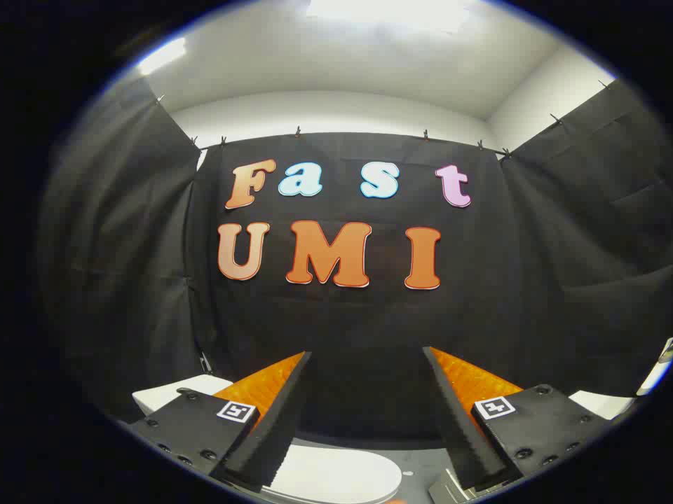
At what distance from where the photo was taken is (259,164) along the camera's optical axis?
1.367 meters

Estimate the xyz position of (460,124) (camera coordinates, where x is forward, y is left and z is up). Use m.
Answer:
(2.235, -1.535, 1.974)

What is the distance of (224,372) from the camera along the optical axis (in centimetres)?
110.5

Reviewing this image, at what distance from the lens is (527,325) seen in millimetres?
795

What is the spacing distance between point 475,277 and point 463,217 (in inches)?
14.97

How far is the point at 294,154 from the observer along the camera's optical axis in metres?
1.368

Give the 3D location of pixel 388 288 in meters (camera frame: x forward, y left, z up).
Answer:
(1.012, -0.232, -0.192)

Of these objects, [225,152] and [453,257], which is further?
[225,152]

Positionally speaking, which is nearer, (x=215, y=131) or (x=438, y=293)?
(x=438, y=293)

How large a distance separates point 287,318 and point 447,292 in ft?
2.548

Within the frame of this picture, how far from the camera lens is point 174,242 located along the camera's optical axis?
1154 mm

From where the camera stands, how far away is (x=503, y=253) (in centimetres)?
96.4

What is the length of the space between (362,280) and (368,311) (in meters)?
0.164

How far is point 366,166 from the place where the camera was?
1.263m

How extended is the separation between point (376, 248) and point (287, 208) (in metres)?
0.546

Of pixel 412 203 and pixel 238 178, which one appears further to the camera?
pixel 238 178

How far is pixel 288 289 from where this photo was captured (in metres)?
1.090

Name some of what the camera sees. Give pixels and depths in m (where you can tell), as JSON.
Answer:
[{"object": "pale block", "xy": [173, 393]}, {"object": "toilet lid", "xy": [334, 476]}, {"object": "dark booth wall", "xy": [362, 329], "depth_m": 0.985}]
